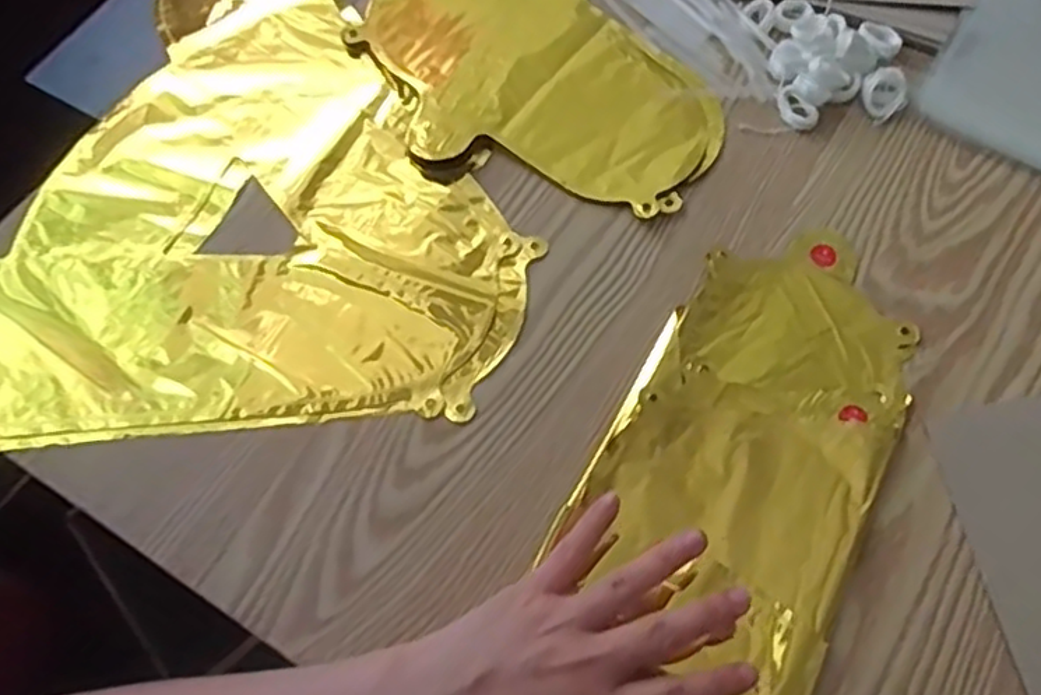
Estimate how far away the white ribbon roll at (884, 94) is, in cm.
52.4
